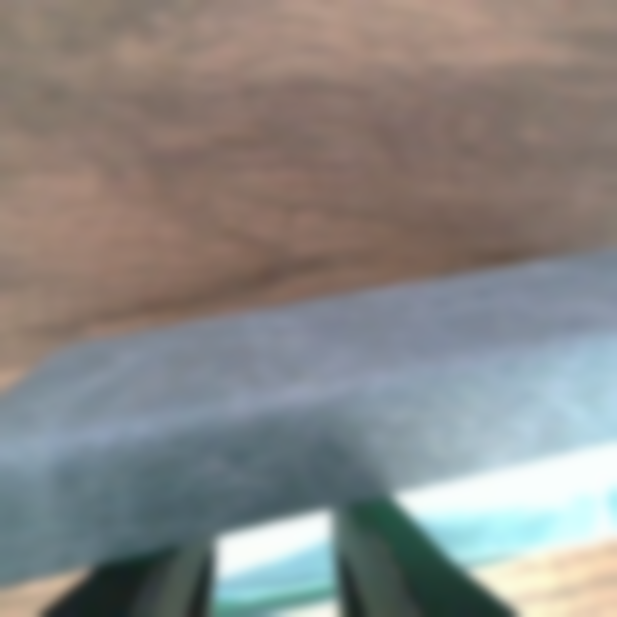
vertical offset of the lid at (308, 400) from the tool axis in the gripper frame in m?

0.036 up

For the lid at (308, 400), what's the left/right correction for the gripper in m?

0.004 right

